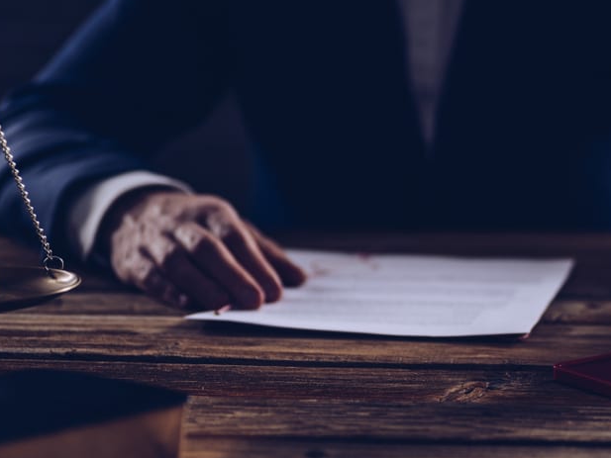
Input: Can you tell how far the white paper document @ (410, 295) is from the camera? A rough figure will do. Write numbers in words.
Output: one hundred twelve centimetres
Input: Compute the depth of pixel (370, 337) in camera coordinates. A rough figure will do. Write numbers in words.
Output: one hundred two centimetres
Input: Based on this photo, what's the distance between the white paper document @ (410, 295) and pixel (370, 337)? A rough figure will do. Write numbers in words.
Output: ten centimetres
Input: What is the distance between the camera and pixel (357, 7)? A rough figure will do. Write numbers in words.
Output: one hundred fifty-seven centimetres
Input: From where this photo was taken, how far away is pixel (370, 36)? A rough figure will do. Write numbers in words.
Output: one hundred fifty-seven centimetres
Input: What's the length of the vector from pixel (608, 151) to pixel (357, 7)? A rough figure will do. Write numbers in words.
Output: twenty-seven centimetres
